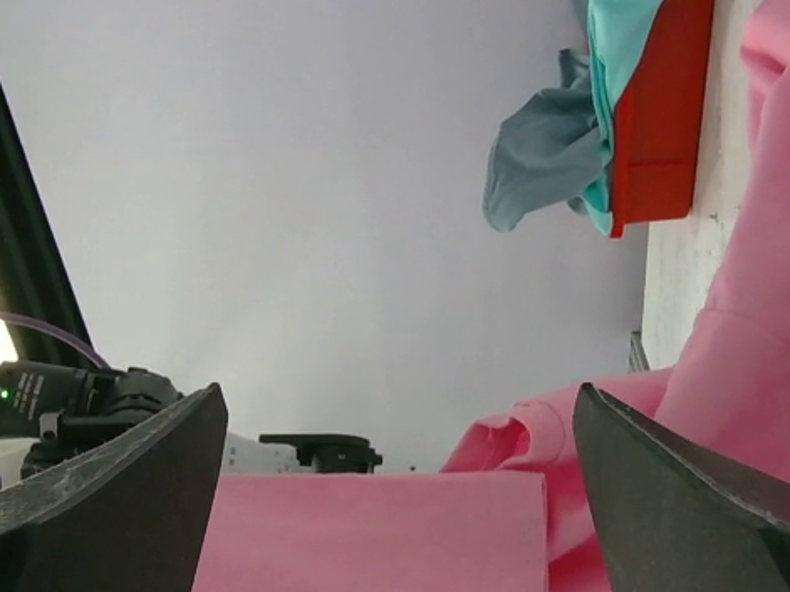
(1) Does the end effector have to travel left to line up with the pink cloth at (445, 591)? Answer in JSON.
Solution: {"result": false}
